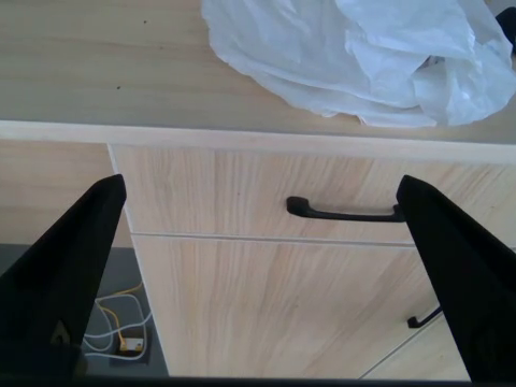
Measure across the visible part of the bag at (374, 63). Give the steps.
Actual size: about 24.8 cm
Endpoints: (227, 63), (511, 63)
Size in pixels = 511 - 227 = 284 px
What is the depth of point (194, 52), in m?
0.365
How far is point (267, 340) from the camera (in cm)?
64.7
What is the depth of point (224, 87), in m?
0.329
